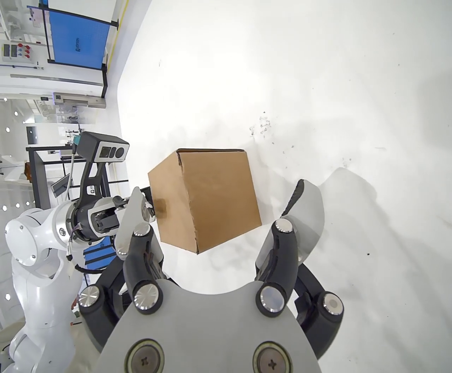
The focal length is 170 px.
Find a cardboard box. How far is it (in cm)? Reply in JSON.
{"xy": [203, 190], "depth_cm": 14.5}
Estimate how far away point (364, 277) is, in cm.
11.0
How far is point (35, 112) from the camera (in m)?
3.062
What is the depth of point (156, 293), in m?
0.058
